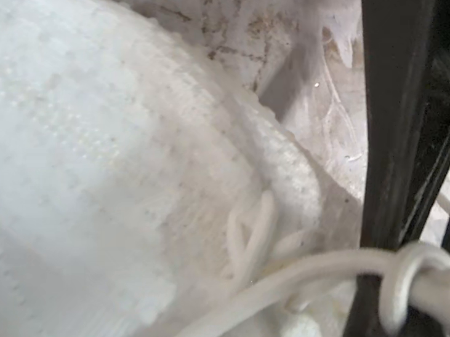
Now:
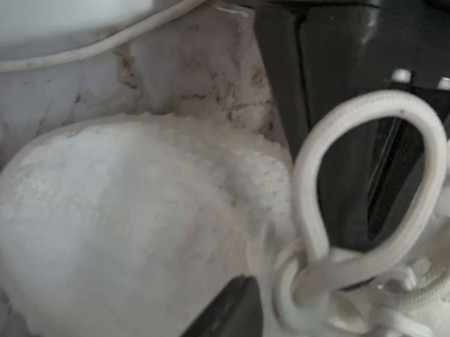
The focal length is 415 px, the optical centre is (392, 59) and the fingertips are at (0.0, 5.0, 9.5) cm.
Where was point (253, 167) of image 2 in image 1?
[253, 124]
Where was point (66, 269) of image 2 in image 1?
out of view
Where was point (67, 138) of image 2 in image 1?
out of view
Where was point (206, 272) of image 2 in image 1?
[154, 240]
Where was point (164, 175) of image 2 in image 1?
[139, 89]
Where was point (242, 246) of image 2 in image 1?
[214, 218]
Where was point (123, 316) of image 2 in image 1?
[20, 271]
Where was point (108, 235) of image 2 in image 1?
[35, 140]
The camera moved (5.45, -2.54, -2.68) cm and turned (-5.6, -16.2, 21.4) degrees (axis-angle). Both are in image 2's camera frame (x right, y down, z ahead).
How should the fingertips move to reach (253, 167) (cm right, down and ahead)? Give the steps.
In image 1: (253, 124)
Lens distortion: small
Without the rotation = (253, 124) rotated by (5.6, 16.2, -21.4) degrees = (397, 104)
Shift in x = 397 − 253 = 144 px
Pixels from centre = 397 − 392 = 5 px
Depth = (focal length × move right − pixels from centre × move ahead) ÷ shift = (415 × 5.45 − 5 × (-2.68)) ÷ 144 = (2261.75 − (-13.4)) ÷ 144 = 2275.15 ÷ 144 = 15.8 cm
Right of the camera ≈ -5.3 cm
Down from the camera ≈ 3.8 cm
Offset = (right, down, depth) − fingertips = (-5.3, 3.8, 15.8) − (0.0, 5.0, 9.5) = (-5.3, -1.2, 6.3) cm
Between the fingers? no
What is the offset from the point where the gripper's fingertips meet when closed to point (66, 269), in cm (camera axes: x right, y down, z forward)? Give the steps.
In image 1: out of view, so can't triangulate
Depth ≈ 13.3 cm
Right of the camera ≈ -10.5 cm
Down from the camera ≈ 6.3 cm
Offset = (right, down, depth) − fingertips = (-10.5, 6.3, 13.3) − (0.0, 5.0, 9.5) = (-10.5, 1.3, 3.8) cm
Between the fingers? no
